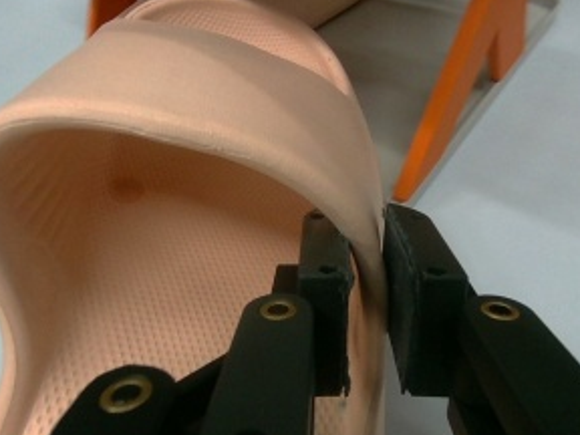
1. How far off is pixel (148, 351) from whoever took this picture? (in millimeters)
~129 millimeters
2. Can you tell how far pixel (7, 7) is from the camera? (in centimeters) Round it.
~39 centimeters
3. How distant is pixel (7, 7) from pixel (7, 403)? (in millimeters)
~398 millimeters
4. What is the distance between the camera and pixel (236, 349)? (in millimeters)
~62 millimeters
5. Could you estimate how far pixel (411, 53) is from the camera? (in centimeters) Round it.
~28 centimeters
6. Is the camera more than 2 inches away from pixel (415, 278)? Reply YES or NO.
YES
